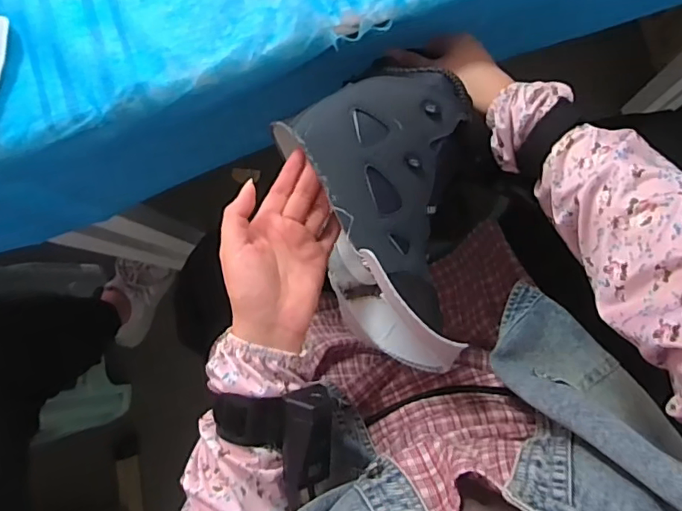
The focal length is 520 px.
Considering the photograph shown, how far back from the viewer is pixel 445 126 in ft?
1.330

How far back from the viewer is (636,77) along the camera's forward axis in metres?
1.095

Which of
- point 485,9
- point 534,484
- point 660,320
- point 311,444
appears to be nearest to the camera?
point 534,484

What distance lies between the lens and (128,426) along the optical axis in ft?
3.704

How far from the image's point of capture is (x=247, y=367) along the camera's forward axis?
372 millimetres

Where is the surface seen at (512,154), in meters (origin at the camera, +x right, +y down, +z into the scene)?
(0.142, -0.084, 0.436)

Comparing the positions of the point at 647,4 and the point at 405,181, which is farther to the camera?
the point at 647,4

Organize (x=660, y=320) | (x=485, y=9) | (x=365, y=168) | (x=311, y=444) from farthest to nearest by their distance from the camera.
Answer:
(x=485, y=9), (x=365, y=168), (x=311, y=444), (x=660, y=320)

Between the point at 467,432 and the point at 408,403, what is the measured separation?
8.3 cm

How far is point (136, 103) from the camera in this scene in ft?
1.393

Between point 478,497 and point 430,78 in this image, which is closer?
point 478,497

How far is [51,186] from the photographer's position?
0.554 meters

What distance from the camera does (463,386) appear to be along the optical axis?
506 millimetres

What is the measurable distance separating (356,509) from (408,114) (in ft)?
0.907

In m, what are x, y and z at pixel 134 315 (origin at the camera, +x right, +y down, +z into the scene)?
(-0.433, 0.126, 1.102)

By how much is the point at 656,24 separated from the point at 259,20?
3.212 feet

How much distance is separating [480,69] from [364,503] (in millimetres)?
353

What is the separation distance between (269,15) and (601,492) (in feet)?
1.291

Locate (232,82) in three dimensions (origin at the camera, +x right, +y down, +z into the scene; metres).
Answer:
(-0.088, -0.141, 0.429)

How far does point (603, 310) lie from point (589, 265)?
3.8 centimetres

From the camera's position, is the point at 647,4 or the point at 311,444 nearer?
the point at 311,444

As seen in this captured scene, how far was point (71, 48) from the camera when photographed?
0.431 meters

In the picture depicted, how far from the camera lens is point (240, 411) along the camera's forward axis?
0.377 meters
